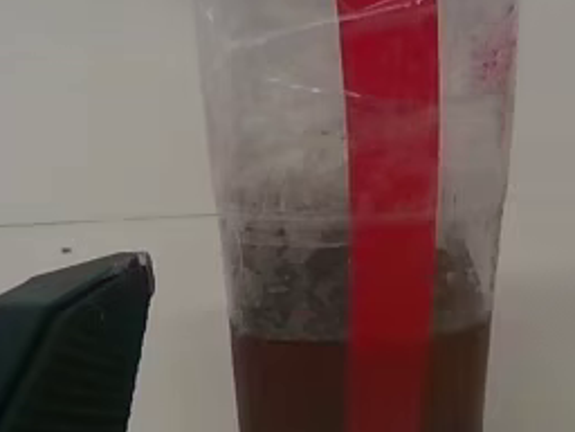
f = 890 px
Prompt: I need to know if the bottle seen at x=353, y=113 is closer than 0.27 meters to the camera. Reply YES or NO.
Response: YES.

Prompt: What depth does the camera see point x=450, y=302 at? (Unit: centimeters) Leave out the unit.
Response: 14.0

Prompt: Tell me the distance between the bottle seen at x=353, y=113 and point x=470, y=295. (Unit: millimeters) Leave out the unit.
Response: 38

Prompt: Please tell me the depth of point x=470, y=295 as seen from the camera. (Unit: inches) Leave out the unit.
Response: 5.6

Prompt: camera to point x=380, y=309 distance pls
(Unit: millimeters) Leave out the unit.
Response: 138

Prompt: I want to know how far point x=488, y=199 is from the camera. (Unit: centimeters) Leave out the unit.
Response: 13.4

